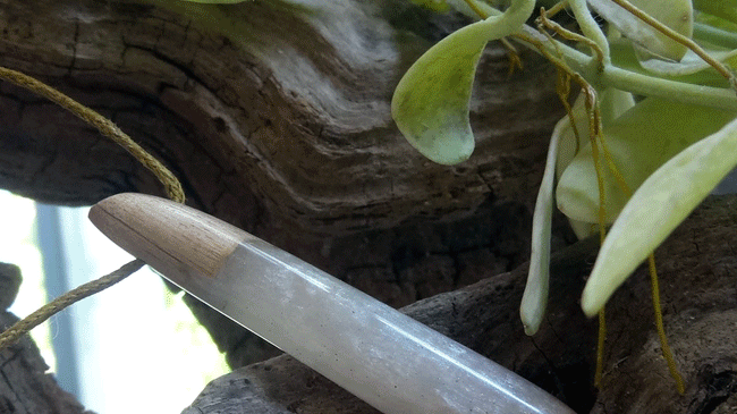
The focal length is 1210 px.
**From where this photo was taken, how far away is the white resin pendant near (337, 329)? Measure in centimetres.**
13.6 cm.

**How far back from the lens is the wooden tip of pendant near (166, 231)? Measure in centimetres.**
The wooden tip of pendant near (166, 231) sits about 14.0 cm away.

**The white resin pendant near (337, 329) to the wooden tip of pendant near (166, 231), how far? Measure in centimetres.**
approx 2.3 cm

